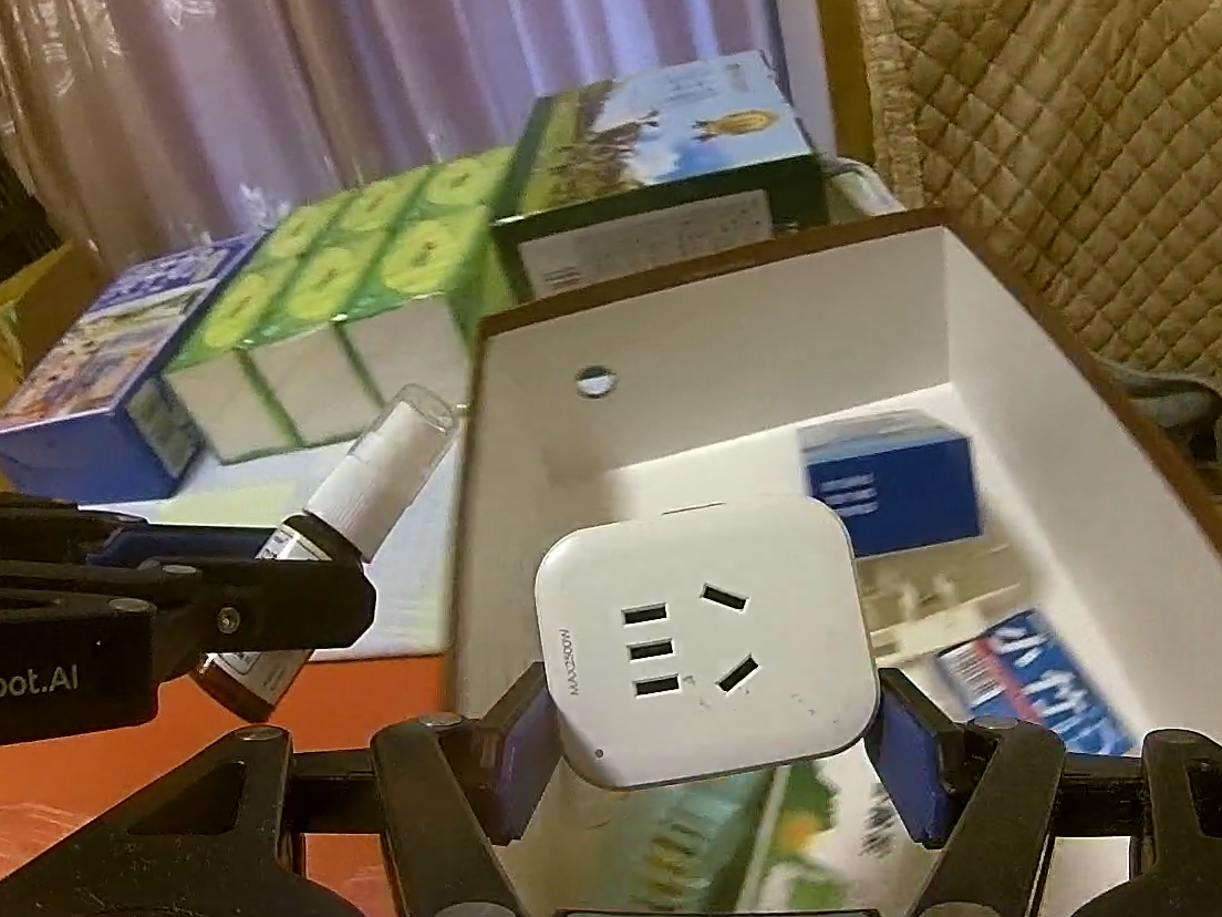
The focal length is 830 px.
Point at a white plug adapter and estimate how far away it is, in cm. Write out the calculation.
Pixel: (703, 641)
Endpoints: (546, 670), (861, 613)
Apparent span = √((861 - 546)² + (670 - 613)²) = 320 px
Physical span ≈ 4.9 cm
Distance from the camera = focal length × physical span / apparent span = 830 × 4.9 / 320 = 12.7 cm
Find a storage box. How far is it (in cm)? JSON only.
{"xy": [660, 166], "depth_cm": 47.6}
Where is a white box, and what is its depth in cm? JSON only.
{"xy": [715, 357], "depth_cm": 43.2}
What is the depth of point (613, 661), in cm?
12.3
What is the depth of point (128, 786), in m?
0.362
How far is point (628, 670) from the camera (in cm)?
12.2
